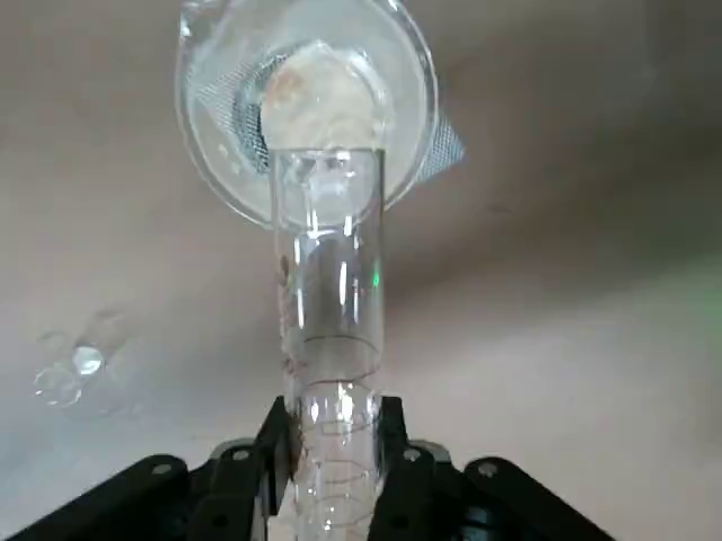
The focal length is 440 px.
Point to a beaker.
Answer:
(306, 113)

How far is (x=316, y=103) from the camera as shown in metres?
0.254

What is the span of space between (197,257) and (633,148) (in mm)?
428

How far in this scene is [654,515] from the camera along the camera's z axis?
556mm

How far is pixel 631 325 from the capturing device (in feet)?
1.549

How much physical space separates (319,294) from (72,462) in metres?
0.498

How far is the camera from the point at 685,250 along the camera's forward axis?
451 millimetres

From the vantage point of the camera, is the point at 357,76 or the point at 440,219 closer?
the point at 357,76

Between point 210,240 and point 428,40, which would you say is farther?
point 210,240

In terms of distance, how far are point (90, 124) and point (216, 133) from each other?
0.187 meters

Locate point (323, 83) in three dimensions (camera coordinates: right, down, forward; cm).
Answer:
(-2.3, -11.2, 25.2)

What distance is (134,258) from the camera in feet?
1.343

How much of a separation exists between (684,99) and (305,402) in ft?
1.534

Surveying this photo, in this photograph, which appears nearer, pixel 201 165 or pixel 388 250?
pixel 201 165

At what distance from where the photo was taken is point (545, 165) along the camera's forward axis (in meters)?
0.414

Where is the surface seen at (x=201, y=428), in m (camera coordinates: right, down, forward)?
(-0.173, 0.163, 0.467)

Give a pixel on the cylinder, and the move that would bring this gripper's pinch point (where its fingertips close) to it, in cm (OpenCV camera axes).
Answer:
[333,373], offset (0.0, -2.2, -2.9)

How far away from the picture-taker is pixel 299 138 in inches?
10.20

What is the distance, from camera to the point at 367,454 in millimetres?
134
